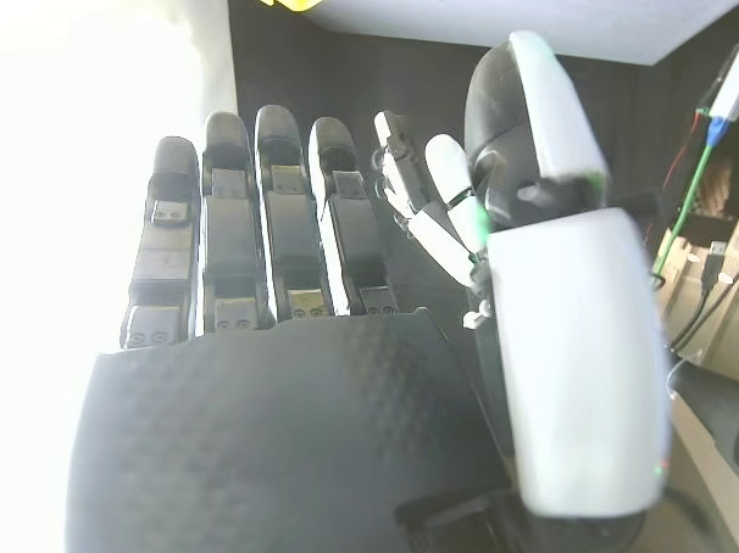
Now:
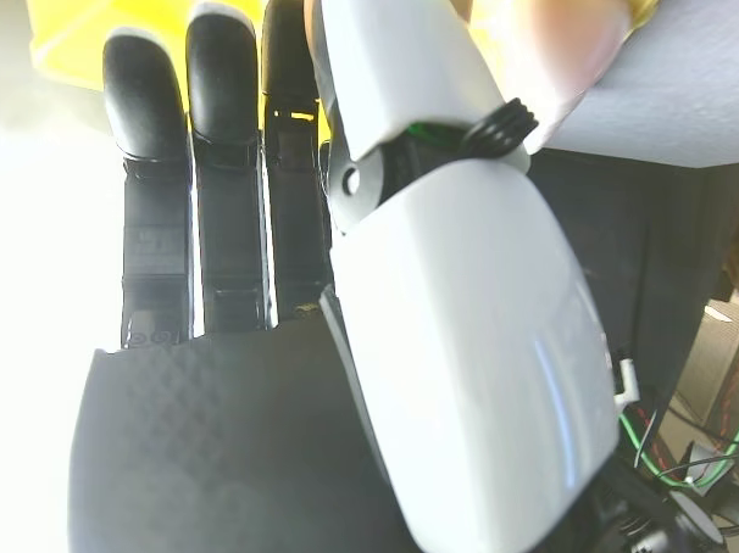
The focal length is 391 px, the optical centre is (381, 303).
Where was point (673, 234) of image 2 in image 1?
[637, 144]
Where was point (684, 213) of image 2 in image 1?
[648, 124]
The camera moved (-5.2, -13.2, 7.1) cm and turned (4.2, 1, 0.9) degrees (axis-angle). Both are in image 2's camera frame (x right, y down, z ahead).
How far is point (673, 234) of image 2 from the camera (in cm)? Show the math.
Match in image 1: (637, 144)
Lens distortion: too large to triangulate
Depth by eye ~ 66.7 cm
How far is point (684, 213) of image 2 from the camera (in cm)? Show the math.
Match in image 1: (648, 124)
Lens distortion: too large to triangulate
Depth by eye ~ 66.2 cm
